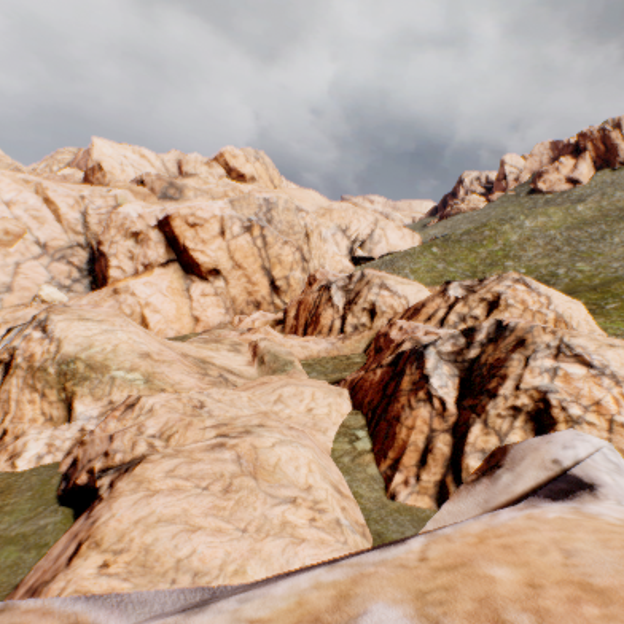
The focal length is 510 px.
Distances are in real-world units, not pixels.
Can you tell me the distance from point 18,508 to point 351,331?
32360 millimetres

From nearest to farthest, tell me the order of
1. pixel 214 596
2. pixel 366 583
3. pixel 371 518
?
pixel 366 583 → pixel 214 596 → pixel 371 518

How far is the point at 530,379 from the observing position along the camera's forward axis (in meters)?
17.3

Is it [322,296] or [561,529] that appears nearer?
[561,529]

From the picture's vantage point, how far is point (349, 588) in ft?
11.5

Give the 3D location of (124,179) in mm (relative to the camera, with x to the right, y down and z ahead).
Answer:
(-26997, -18694, 80478)

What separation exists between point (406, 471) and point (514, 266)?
6127cm

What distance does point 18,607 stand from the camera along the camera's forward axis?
3.53 m

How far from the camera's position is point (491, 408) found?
1726 cm

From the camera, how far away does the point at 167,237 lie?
2607 inches

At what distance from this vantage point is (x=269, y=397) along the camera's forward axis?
23369 millimetres

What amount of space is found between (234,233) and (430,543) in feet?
209

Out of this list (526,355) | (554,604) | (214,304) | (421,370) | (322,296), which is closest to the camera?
(554,604)

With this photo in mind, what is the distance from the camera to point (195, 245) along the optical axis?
64.6m

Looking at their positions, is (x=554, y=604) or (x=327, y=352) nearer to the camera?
(x=554, y=604)

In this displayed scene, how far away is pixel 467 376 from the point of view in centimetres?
2040

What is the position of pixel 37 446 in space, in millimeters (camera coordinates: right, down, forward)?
(-12211, 6125, 23019)

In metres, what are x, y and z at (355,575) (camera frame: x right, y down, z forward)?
(0.34, 2.04, 3.67)

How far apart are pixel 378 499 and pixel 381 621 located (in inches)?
601

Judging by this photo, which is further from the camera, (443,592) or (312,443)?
(312,443)

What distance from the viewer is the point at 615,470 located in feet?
19.3

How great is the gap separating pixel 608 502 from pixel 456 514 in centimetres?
187

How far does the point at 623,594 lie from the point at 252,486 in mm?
12666
